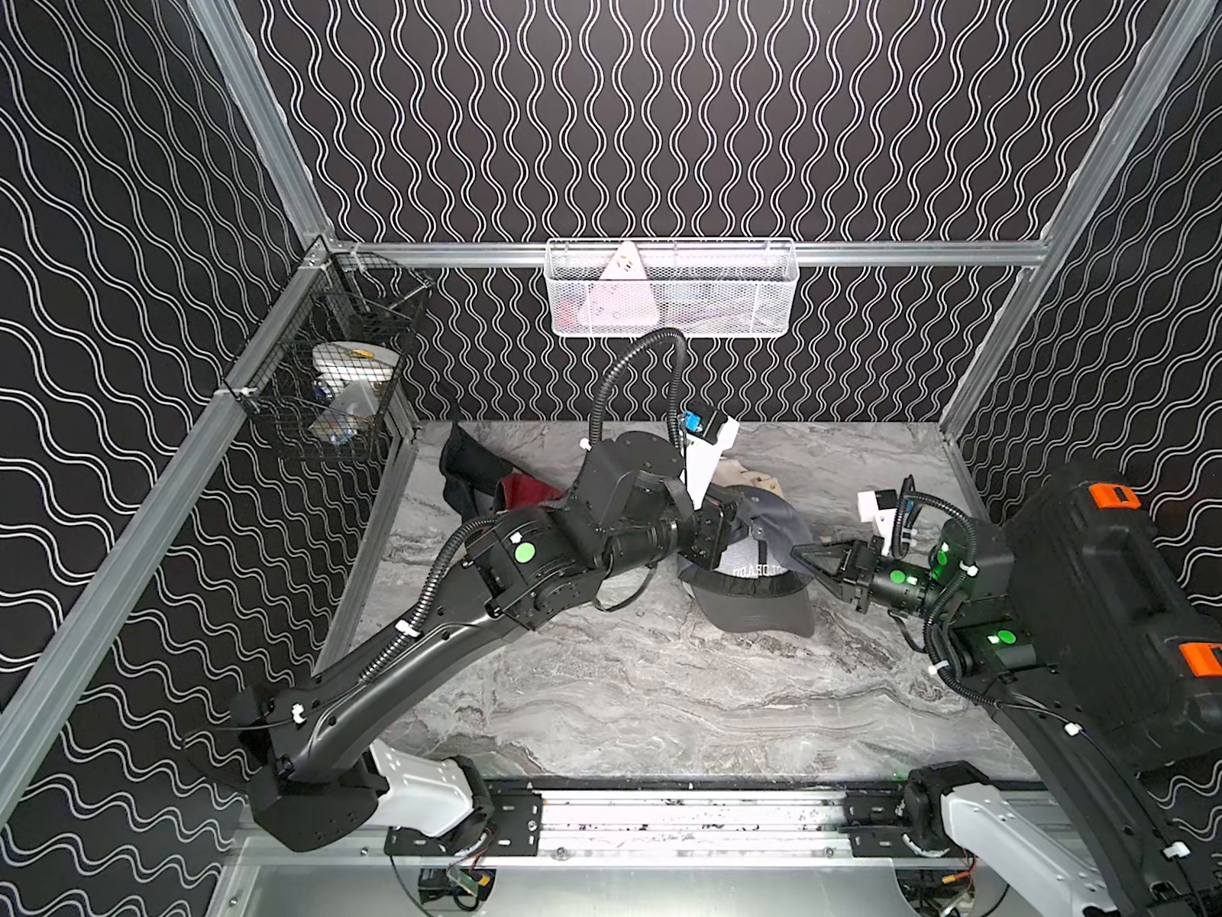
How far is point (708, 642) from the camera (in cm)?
92.6
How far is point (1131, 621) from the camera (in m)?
0.695
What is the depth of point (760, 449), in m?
1.195
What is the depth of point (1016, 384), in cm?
105.8
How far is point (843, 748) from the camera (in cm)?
82.8
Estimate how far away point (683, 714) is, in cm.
85.5
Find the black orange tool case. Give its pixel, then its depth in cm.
(1086, 552), 76.0 cm
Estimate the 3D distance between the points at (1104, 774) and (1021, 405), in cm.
75.5
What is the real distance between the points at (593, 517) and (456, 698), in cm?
58.6
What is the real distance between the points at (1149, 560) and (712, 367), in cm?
75.2
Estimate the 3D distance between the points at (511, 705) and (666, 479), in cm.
59.9
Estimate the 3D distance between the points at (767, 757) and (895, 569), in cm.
36.1
